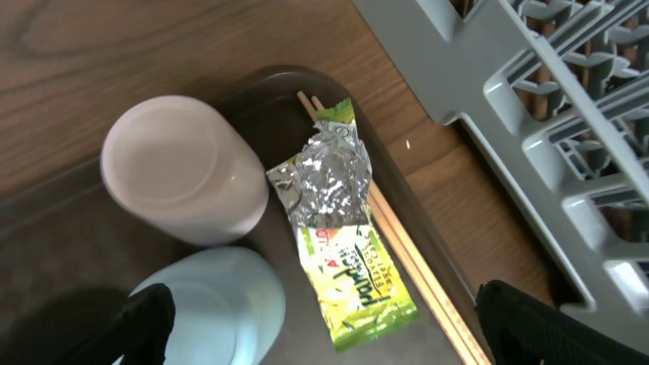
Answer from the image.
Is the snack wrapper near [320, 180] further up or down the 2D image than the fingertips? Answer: up
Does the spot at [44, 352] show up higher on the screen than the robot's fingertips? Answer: no
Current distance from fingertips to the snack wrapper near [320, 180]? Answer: 11.0 cm
